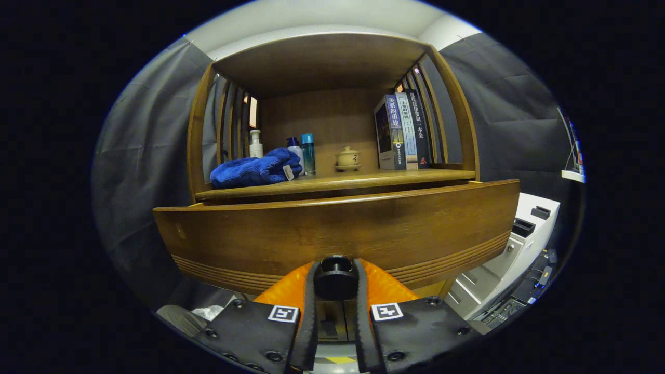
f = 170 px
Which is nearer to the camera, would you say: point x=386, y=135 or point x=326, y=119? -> point x=386, y=135
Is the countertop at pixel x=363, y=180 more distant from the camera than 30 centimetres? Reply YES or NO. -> NO.
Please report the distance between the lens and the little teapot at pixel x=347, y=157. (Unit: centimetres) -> 52.2
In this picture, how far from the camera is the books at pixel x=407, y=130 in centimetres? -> 41.0
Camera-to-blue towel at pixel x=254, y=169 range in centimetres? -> 28.9
